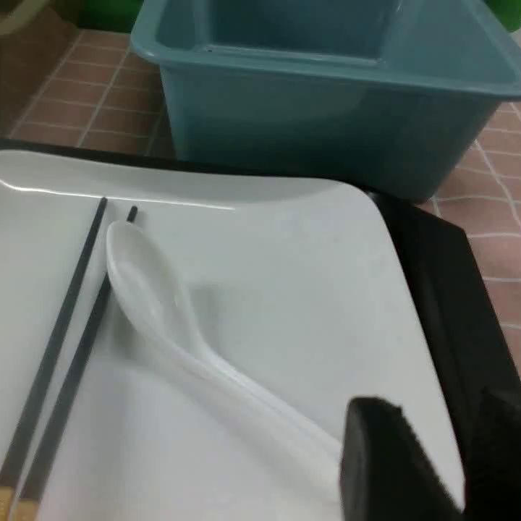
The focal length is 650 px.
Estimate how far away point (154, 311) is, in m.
0.319
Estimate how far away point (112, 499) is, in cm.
24.1
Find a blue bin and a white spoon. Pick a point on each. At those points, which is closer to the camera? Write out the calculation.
Blue bin: pixel (342, 89), depth ≈ 35.8 cm
White spoon: pixel (297, 446), depth ≈ 26.5 cm
Depths: 26.5 < 35.8
Answer: white spoon
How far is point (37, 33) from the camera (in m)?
0.429
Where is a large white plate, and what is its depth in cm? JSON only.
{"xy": [278, 243], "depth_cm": 36.1}
